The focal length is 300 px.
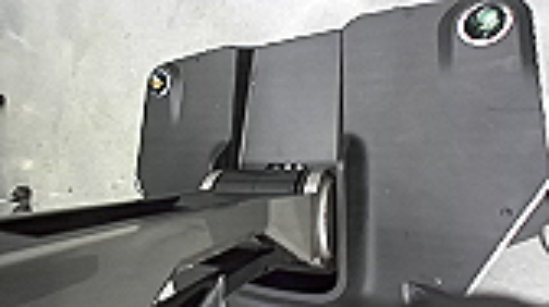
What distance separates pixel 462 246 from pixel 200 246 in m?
0.32

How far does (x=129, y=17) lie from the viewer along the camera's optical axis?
102.4 centimetres

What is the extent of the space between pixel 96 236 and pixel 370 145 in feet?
1.13

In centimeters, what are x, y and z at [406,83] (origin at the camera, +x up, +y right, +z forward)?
(9.4, 17.9, 39.6)

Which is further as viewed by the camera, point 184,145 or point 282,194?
point 184,145

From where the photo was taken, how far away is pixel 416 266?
36.1 centimetres

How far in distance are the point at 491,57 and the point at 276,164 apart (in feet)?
1.06

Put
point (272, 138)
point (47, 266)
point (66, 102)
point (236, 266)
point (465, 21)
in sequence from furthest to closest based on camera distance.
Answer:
1. point (66, 102)
2. point (272, 138)
3. point (465, 21)
4. point (236, 266)
5. point (47, 266)

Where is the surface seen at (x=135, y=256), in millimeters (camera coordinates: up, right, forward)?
(-50, -67, 143)

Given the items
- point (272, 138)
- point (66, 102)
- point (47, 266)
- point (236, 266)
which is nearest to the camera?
point (47, 266)

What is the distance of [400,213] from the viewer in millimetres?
374

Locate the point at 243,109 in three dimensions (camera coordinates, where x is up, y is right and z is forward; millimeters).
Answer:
(82, -56, 545)

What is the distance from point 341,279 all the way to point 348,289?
30 millimetres

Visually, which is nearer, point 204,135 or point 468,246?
point 468,246

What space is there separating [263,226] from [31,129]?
4.632 ft

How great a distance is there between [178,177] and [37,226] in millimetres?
384

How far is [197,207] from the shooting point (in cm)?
22.9

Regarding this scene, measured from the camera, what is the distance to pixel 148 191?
0.58 meters

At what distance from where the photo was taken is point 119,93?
1.04 m

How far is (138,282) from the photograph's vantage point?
14.8 cm

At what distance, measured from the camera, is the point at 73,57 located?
1.14m

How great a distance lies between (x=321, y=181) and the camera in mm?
354

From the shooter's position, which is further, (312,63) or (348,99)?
(312,63)
